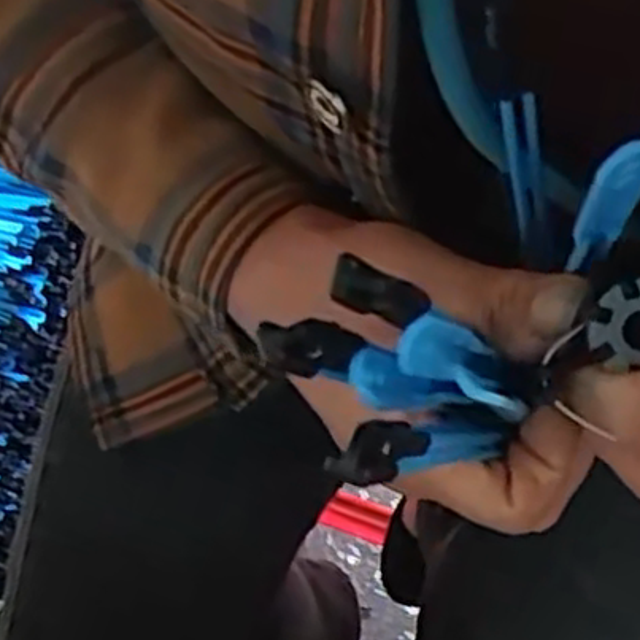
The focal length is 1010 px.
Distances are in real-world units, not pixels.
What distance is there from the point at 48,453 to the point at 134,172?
0.204 metres

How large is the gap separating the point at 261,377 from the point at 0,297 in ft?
1.792

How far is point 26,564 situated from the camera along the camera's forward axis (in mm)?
452

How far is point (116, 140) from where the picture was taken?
0.305 meters

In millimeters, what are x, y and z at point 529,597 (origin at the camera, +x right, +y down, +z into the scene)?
(103, 137, 481)

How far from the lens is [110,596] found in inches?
18.12

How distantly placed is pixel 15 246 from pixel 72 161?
0.607m

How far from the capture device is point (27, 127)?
0.320 meters

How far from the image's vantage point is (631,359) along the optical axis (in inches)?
8.29

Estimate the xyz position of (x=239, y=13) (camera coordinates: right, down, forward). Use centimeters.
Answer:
(-1.8, -6.8, 24.1)

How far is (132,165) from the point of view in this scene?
0.302 metres

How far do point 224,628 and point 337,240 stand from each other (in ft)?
0.882

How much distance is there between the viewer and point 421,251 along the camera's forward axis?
262mm

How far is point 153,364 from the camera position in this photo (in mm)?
449

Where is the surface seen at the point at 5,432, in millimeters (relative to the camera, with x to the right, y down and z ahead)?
(-284, 103, 915)

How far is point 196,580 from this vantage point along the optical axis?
477 mm
